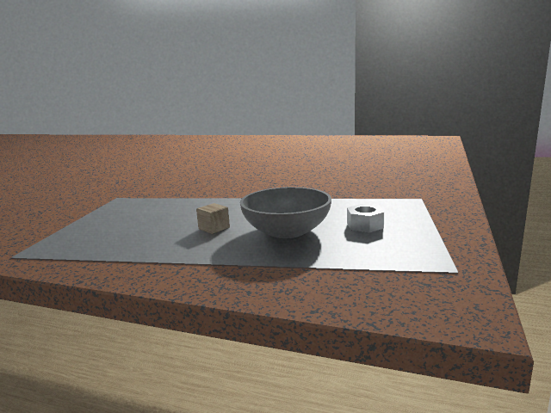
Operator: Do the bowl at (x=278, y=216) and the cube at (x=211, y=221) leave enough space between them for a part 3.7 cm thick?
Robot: no
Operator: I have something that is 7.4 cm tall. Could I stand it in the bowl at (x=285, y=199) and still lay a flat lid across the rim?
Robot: no
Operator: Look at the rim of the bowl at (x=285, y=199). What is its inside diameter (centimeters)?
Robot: 9.7
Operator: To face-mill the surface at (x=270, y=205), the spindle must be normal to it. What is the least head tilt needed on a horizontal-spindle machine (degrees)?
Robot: 34
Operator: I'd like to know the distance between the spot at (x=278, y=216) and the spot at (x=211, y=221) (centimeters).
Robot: 9.7
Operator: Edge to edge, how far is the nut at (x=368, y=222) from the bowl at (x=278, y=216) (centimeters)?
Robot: 2.4
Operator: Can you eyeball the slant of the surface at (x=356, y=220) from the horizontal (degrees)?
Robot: 90
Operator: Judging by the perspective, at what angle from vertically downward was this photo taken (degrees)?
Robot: 72
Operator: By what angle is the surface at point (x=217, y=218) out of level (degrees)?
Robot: 90
